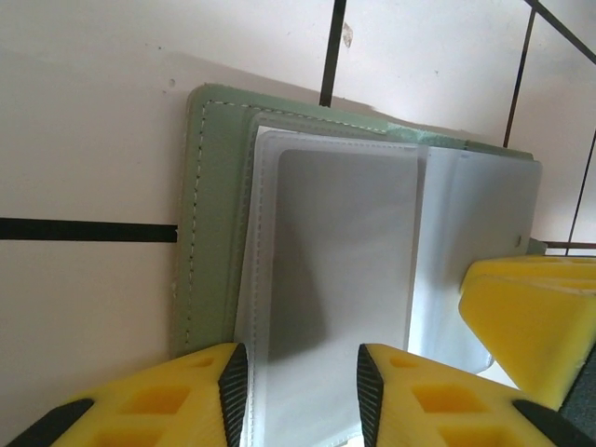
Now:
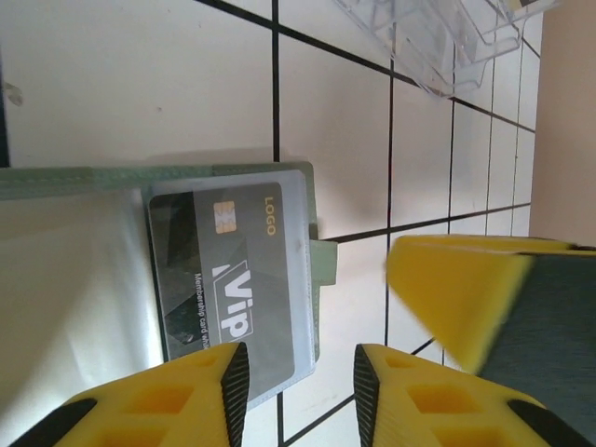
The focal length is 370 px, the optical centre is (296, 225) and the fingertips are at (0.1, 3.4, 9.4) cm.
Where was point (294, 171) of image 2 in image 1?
[531, 163]
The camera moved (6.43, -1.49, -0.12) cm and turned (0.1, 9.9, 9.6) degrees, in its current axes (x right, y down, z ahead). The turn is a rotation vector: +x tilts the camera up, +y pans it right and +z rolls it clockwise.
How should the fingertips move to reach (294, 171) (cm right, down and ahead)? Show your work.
Match in image 1: (531, 163)
Lens distortion: small
With the camera's turn undone = (531, 163) rotated by (-0.1, -9.9, -9.6) degrees = (438, 139)
Parallax in x = 438 - 294 = 144 px
Pixels from centre = 438 - 296 = 142 px
Depth = (focal length × move right - pixels from centre × move ahead) / parallax = (370 × 6.43 - 142 × (-0.12)) / 144 = (2379.1 - (-17.04)) / 144 = 2396.14 / 144 = 16.6 cm
Right of the camera = (x - centre x) × depth / focal length = (294 - 296) × 16.6 / 370 = -0.1 cm
Down from the camera = (y - centre y) × depth / focal length = (171 - 225) × 16.6 / 370 = -2.4 cm
Offset = (right, down, depth) - fingertips = (-0.1, -2.4, 16.6) - (0.1, 3.4, 9.4) = (-0.2, -5.8, 7.2) cm
Between the fingers? no
